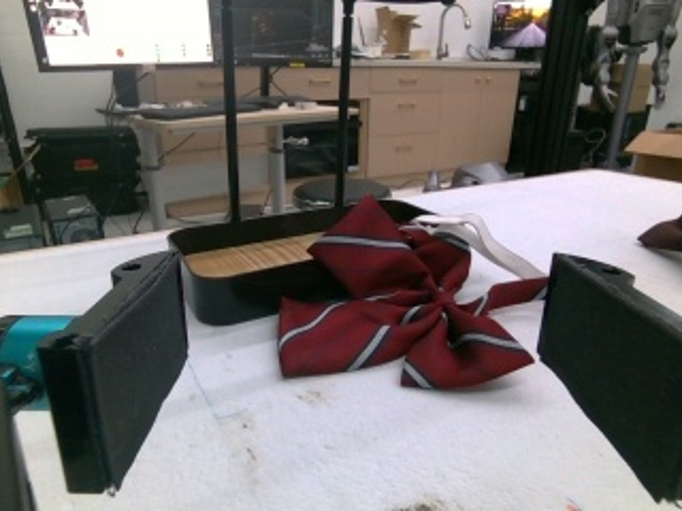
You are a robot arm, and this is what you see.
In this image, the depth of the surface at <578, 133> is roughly 3.27 metres.
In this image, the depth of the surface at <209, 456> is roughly 0.17 metres.
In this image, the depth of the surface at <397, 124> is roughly 3.12 metres.
